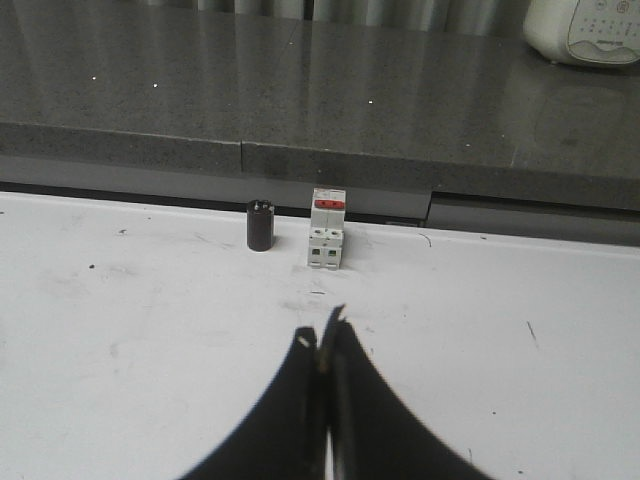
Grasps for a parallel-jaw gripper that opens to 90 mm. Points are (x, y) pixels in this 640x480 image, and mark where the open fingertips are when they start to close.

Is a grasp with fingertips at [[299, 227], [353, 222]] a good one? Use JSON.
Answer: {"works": true}

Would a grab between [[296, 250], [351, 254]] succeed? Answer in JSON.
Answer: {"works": false, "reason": "misses"}

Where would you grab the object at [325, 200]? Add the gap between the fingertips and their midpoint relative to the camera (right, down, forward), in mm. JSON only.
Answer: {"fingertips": [[301, 220], [351, 224]], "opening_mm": 55, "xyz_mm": [11, -7, 530]}

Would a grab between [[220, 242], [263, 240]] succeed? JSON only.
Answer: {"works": false, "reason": "slips"}

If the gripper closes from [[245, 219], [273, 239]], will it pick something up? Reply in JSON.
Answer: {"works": true}

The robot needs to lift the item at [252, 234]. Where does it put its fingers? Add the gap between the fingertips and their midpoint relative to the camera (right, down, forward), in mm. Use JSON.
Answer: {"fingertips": [[238, 228], [282, 229]], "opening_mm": 48, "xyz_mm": [-63, 1, 547]}

